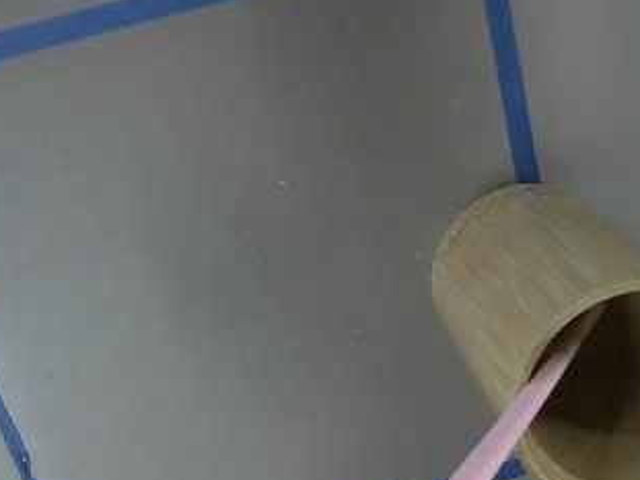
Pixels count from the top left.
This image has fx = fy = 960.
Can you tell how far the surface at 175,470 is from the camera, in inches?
16.7 in
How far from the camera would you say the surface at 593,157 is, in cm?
40.0 cm
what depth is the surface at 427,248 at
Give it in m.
0.406 m
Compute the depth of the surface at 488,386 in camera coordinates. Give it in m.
0.319 m
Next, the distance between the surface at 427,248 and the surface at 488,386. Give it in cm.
10.0 cm
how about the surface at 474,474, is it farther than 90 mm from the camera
yes
